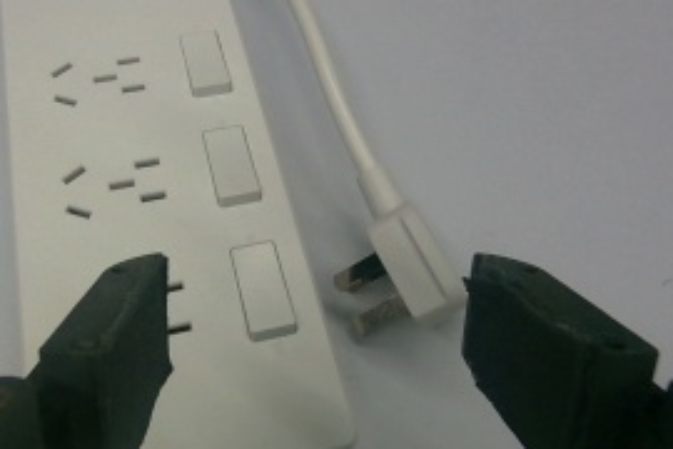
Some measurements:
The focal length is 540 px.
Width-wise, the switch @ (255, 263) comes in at 0.5 inches.
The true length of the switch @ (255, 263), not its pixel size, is 1.1 inches.
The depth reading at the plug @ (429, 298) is 6.0 inches.
